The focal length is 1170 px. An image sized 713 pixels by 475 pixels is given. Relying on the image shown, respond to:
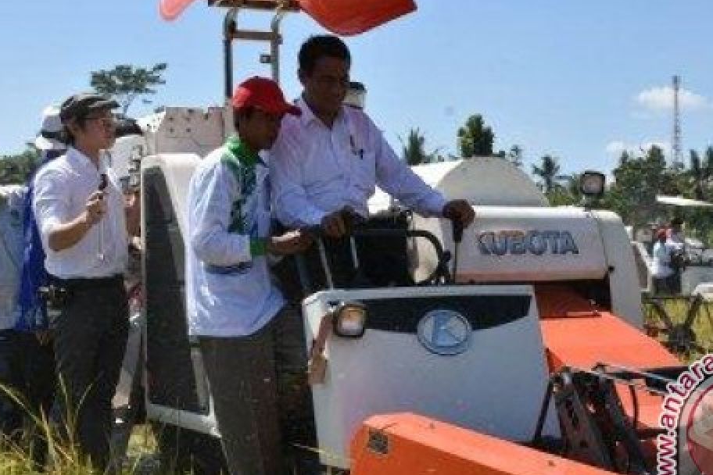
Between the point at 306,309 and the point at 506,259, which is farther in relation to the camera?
the point at 506,259

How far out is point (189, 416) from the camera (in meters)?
5.09

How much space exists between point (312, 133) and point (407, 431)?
153 centimetres

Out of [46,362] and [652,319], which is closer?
[46,362]

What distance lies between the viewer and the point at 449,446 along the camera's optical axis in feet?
11.3

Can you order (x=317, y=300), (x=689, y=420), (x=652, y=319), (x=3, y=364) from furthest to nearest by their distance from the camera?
(x=652, y=319), (x=3, y=364), (x=317, y=300), (x=689, y=420)

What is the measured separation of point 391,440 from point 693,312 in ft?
17.2

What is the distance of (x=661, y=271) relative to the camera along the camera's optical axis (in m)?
20.0

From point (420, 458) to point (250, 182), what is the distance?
1440 mm

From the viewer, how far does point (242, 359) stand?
4.47 meters

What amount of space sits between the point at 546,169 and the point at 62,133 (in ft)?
215

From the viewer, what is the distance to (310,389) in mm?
4545

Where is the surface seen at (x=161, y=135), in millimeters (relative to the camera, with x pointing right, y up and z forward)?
(-971, 508, 5828)

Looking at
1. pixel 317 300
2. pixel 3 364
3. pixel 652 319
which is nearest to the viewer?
pixel 317 300

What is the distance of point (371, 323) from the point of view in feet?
13.6

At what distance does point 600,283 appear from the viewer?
20.1 ft

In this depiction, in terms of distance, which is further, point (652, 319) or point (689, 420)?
point (652, 319)

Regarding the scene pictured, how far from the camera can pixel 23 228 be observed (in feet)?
18.1

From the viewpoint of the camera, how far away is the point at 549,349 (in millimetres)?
5169

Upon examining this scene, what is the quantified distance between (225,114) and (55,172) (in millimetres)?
1290

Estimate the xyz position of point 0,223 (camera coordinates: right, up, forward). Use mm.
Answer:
(-1682, 69, 5550)

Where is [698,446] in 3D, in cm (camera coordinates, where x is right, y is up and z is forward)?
(94, -58, 323)

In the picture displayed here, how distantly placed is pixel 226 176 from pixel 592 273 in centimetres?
240
